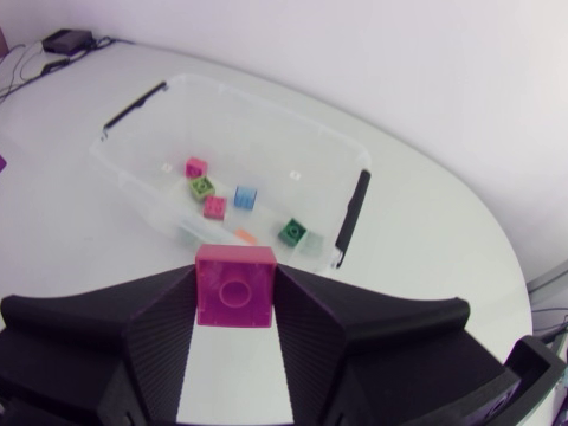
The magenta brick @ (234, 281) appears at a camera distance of 9.5 centimeters.
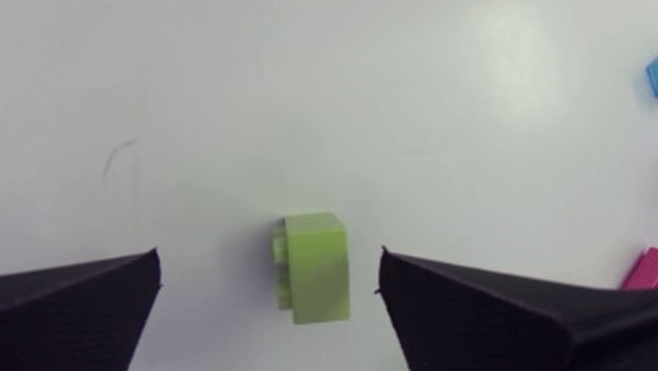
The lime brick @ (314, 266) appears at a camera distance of 12.7 centimeters.
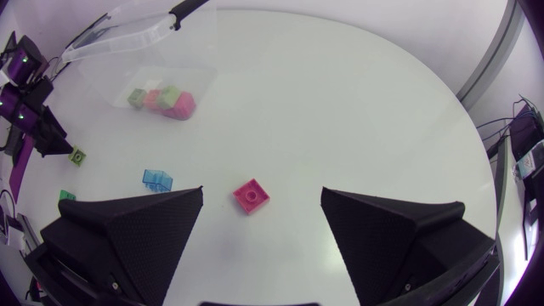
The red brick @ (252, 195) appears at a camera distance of 22.7 centimeters.
